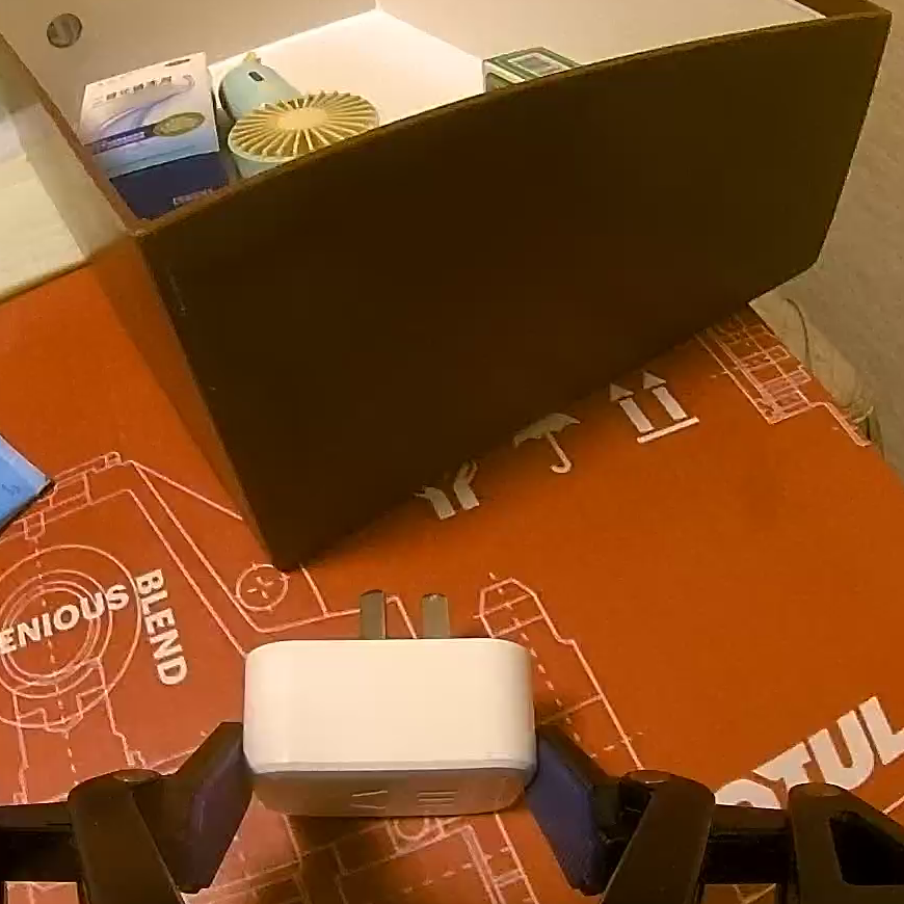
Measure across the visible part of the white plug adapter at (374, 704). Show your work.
Physical span ≈ 4.8 cm
Opposite edges: (244, 704), (532, 704)
Span in pixels = 532 - 244 = 288 px
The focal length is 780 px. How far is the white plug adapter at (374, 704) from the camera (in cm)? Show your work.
Depth = focal length · physical span / span in pixels = 780 · 4.8 / 288 = 13.0 cm
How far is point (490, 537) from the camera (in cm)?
21.6
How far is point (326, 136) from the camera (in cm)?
27.4
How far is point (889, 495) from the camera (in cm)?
20.9
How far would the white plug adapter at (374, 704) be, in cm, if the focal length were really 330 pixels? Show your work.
Depth = focal length · physical span / span in pixels = 330 · 4.8 / 288 = 5.5 cm
